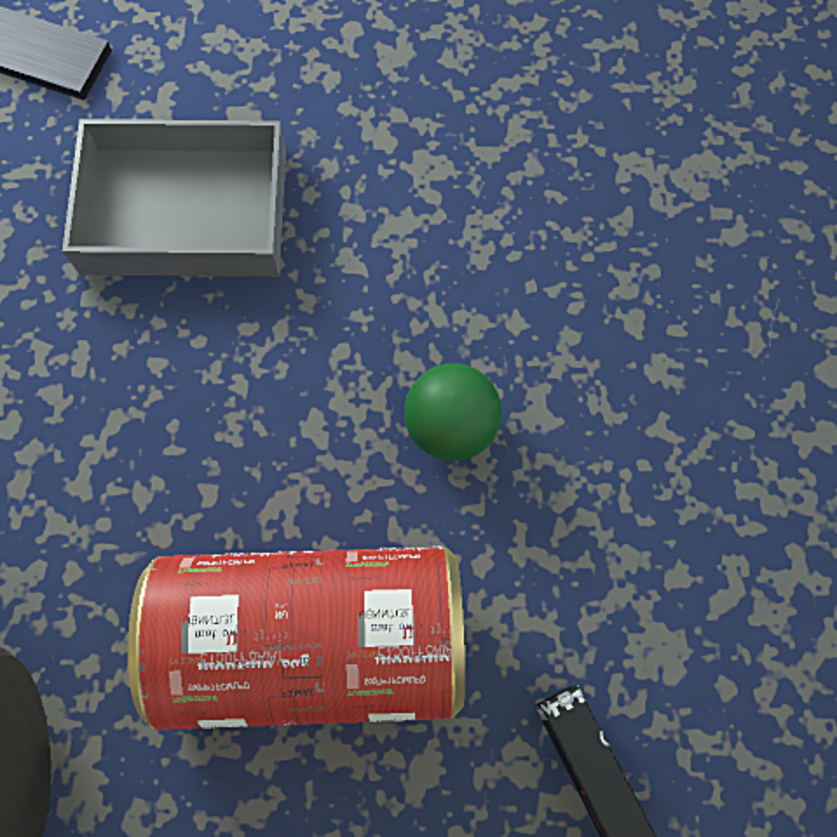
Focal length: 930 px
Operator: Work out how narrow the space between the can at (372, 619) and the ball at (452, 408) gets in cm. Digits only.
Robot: 4.1
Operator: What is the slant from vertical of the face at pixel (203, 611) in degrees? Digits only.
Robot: 76
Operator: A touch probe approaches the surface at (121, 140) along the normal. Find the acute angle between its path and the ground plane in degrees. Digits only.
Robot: 1
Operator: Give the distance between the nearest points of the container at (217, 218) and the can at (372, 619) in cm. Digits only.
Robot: 14.0
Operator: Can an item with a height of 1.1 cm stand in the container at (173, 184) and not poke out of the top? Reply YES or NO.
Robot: YES
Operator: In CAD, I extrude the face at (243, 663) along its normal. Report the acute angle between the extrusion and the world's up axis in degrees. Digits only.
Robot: 20
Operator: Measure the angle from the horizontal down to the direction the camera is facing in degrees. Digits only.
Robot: 73
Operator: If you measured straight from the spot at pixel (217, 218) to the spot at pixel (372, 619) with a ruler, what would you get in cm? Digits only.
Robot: 22.3
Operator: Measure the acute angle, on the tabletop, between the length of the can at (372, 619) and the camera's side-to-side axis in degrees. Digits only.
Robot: 2
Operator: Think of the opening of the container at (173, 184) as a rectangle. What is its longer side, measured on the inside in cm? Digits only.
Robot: 9.2
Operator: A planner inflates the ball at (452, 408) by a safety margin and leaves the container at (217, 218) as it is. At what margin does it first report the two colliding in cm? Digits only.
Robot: 9.0
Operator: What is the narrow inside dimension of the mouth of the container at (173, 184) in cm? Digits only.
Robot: 6.6
